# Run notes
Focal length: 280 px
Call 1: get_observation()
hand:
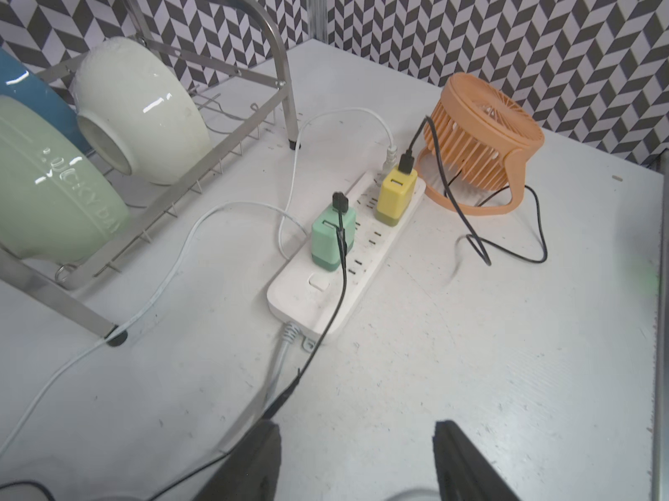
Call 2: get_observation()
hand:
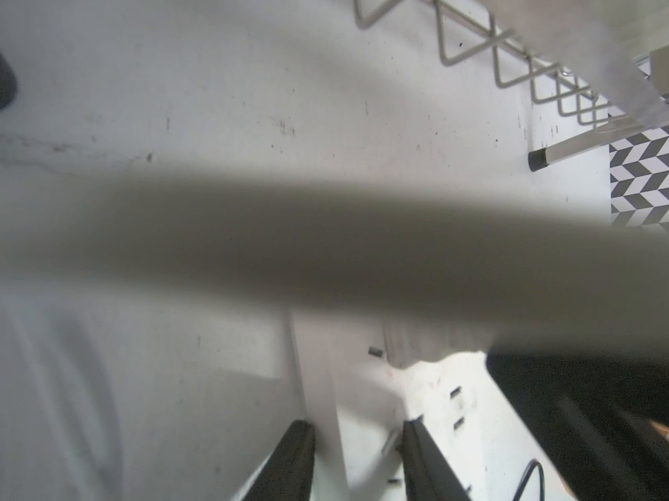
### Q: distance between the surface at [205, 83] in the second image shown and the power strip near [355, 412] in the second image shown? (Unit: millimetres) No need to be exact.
110mm.

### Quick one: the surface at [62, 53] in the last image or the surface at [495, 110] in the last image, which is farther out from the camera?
The surface at [495, 110] in the last image.

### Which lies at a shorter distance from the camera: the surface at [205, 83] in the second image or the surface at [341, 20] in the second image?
The surface at [205, 83] in the second image.

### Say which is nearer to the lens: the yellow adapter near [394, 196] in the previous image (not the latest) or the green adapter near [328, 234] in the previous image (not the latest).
The green adapter.

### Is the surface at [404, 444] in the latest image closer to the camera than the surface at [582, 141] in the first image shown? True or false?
True.

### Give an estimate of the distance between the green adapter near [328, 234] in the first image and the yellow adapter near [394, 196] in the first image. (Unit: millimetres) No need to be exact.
86mm.

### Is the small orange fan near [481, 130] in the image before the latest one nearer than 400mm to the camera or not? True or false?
True.

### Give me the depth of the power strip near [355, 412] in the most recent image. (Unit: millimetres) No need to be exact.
89mm.

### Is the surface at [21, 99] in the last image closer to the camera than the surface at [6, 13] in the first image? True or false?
True.

